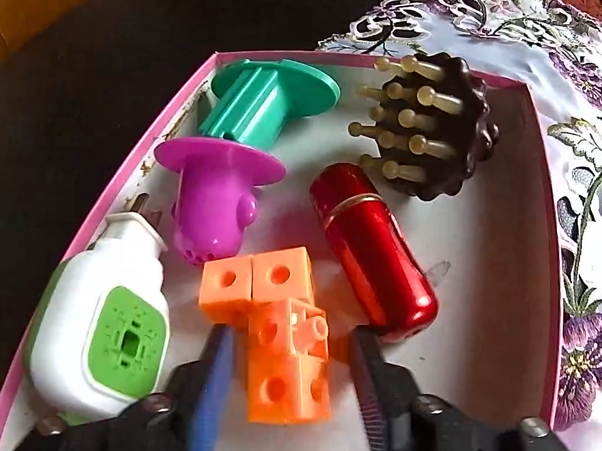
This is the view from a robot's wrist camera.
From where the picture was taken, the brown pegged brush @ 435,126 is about 12.2 centimeters away.
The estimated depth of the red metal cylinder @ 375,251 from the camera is 12.3 centimeters.
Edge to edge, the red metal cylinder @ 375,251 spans 2.5 centimeters.
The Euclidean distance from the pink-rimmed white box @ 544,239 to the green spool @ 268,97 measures 13.8 centimeters.
